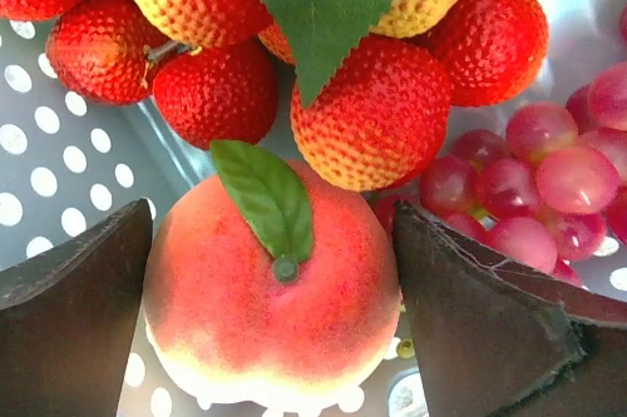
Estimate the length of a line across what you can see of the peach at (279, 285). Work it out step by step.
Physical size ≈ 6.6 cm
Edge pixels: (144, 285), (398, 285)
Size in pixels = 398 - 144 = 254 px
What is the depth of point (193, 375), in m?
0.115
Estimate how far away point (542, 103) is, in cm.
15.0
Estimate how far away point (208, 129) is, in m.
0.150
